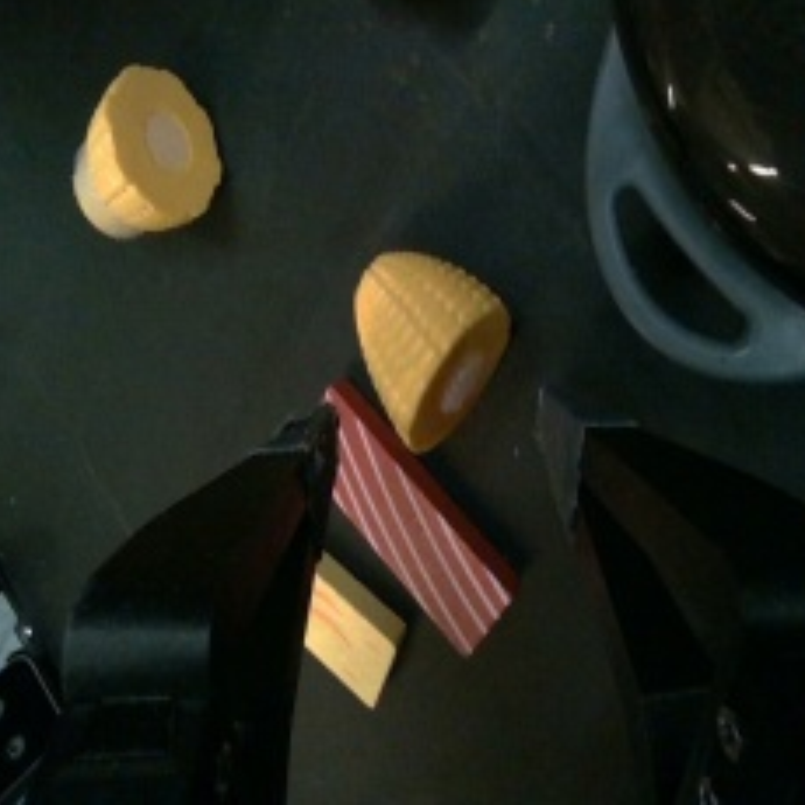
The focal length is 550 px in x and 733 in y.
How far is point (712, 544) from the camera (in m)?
0.07
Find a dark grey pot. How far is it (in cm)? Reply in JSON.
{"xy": [750, 155], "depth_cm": 8.6}
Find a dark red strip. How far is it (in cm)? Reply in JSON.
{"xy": [428, 519], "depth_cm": 17.4}
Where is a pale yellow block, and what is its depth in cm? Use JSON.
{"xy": [355, 631], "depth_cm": 19.4}
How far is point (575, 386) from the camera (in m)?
0.16
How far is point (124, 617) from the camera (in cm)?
7.1
